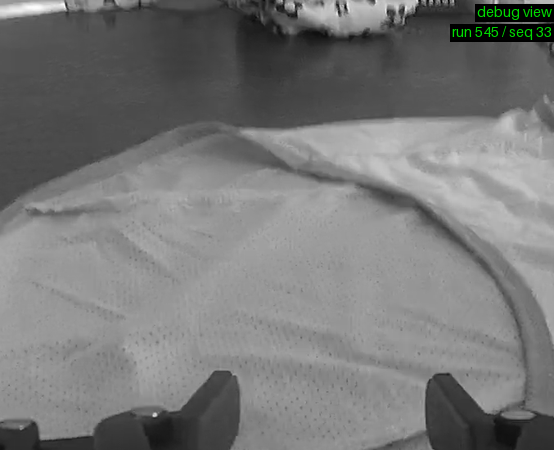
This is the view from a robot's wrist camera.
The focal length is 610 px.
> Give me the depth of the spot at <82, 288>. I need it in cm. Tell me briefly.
It's about 23.2 cm away.
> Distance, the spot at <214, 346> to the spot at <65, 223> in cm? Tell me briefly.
Looks like 10.7 cm.
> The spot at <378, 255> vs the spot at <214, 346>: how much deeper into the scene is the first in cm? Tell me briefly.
The spot at <378, 255> is 5.0 cm farther back.
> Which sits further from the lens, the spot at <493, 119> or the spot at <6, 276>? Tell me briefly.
The spot at <493, 119> lies farther out.
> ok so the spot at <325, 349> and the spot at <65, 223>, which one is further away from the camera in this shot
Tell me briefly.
It's the spot at <65, 223>.
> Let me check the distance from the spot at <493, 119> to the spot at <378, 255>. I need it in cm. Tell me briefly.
17.9 cm
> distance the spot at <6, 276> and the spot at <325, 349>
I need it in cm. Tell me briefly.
I'd say 13.3 cm.
